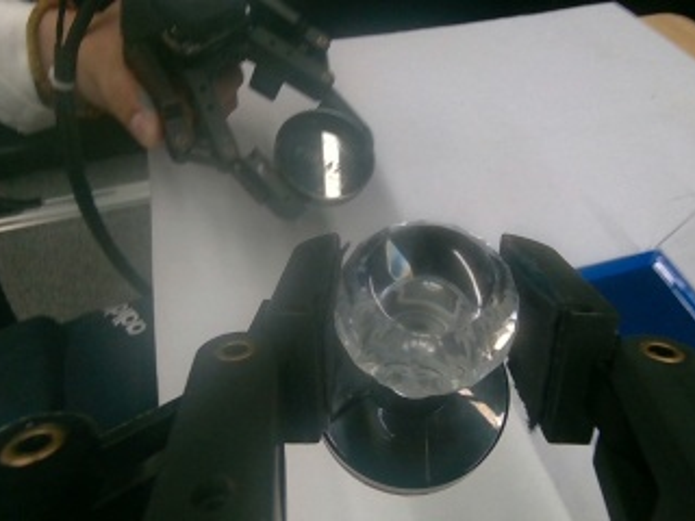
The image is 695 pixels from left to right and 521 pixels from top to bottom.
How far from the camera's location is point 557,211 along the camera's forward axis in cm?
30.5

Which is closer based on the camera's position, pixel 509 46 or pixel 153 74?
pixel 153 74

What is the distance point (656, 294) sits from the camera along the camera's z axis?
0.804ft

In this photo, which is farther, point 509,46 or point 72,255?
point 72,255

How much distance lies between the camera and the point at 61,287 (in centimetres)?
112.0

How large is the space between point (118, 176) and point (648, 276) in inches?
52.06

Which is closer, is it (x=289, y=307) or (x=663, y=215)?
(x=289, y=307)

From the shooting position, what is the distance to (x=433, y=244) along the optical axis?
0.298 ft

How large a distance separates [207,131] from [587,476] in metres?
0.24

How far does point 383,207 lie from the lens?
1.018 ft

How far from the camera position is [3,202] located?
127.7 centimetres

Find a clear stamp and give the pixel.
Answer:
[426,305]

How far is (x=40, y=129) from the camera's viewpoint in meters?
0.36

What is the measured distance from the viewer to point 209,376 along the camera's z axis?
0.07 meters

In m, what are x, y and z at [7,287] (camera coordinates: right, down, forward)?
(-0.769, 0.062, 1.122)

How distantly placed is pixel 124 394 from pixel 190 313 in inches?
2.86

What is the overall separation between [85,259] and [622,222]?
1183 mm

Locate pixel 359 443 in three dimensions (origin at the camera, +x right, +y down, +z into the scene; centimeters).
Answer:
(0.3, 3.8, 9.7)
